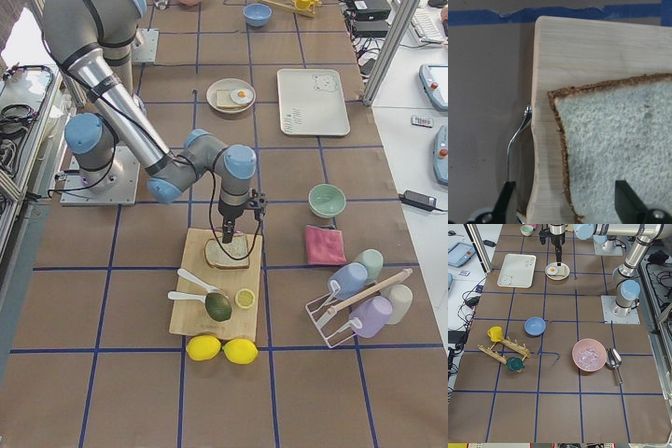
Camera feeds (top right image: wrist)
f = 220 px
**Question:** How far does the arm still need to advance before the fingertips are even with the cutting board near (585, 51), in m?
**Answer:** 0.007 m

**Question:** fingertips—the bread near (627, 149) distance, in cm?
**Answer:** 5.6 cm

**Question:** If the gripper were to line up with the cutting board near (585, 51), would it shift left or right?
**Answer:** right

